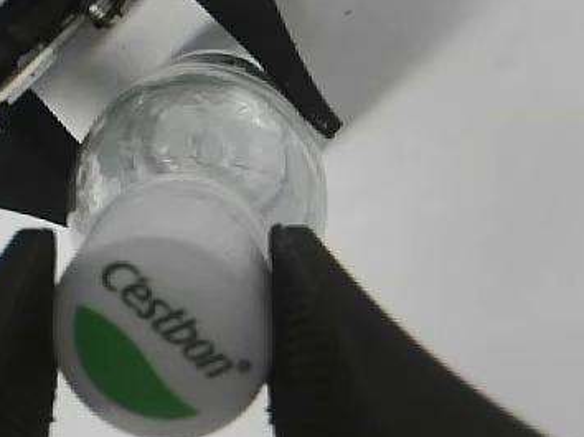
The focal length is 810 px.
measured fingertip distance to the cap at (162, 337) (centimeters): 1.5
